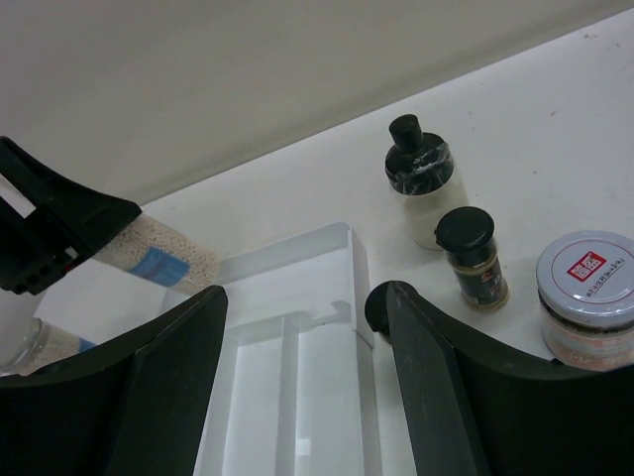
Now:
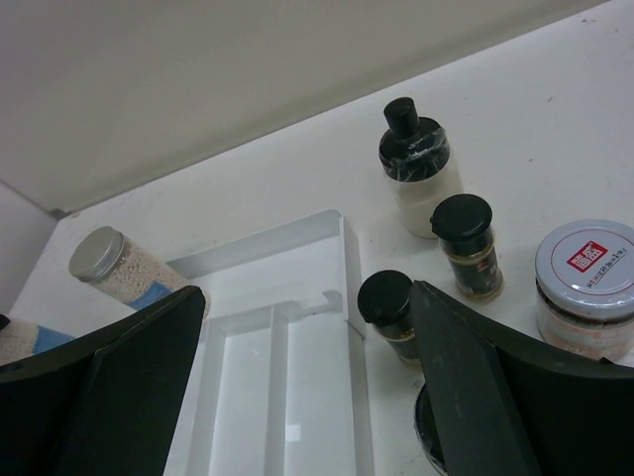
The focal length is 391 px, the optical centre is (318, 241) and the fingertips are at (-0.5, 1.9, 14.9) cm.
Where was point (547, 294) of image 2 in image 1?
[548, 303]
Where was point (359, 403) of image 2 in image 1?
[367, 412]
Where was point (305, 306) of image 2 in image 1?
[315, 317]
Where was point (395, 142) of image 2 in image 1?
[400, 157]
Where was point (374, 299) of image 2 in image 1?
[381, 309]
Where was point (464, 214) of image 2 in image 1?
[467, 226]
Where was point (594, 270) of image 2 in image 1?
[594, 279]
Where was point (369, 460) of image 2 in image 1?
[378, 468]
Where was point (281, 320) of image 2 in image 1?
[292, 330]
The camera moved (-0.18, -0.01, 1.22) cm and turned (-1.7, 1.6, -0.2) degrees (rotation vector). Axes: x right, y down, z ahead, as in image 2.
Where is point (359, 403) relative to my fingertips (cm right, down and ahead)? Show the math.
Same point in image 1: (367, 412)
Lens distortion: small
Without the rotation = (367, 412) rotated by (1.7, -1.6, 0.2) degrees = (355, 398)
Shift in y = 398 − 403 = -5 px, too small to triangulate
Estimated depth ≈ 31.7 cm
Right of the camera = (x − centre x) × depth / focal length = (359 − 318) × 31.7 / 391 = 3.3 cm
Down from the camera = (y − centre y) × depth / focal length = (403 − 241) × 31.7 / 391 = 13.1 cm
Offset = (right, down, depth) − fingertips = (3.3, 13.1, 31.7) − (-0.5, 1.9, 14.9) = (3.8, 11.2, 16.8) cm
Is that point where the fingertips would close? no
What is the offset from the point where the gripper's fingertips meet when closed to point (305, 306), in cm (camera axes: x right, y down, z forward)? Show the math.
Same point in image 1: (315, 317)
Lens distortion: small
Without the rotation = (315, 317) rotated by (1.7, -1.6, 0.2) degrees = (304, 305)
Shift in x = 304 − 305 = -1 px, too small to triangulate
Estimated depth ≈ 39.4 cm
Right of the camera = (x − centre x) × depth / focal length = (305 − 318) × 39.4 / 391 = -1.3 cm
Down from the camera = (y − centre y) × depth / focal length = (306 − 241) × 39.4 / 391 = 6.5 cm
Offset = (right, down, depth) − fingertips = (-1.3, 6.5, 39.4) − (-0.5, 1.9, 14.9) = (-0.8, 4.6, 24.5) cm
Is that point where the fingertips would close? no
